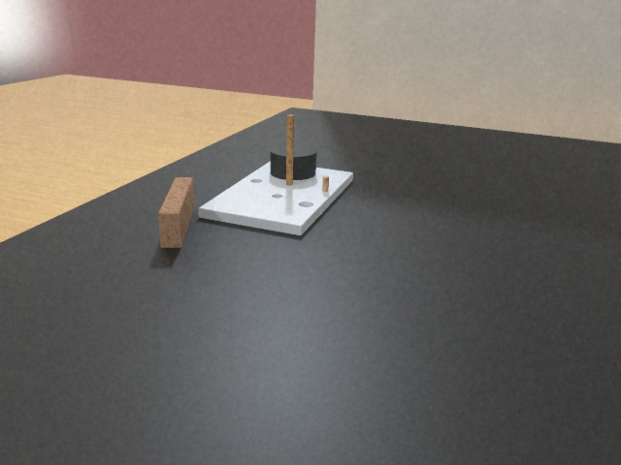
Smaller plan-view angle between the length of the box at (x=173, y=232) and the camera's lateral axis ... 86 deg
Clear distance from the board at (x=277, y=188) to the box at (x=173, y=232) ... 0.006m
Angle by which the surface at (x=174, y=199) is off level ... 0 deg
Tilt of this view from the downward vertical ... 66 deg
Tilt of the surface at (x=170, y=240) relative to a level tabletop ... 90 deg
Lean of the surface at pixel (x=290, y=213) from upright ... 90 deg
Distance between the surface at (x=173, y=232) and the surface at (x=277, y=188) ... 0.133m
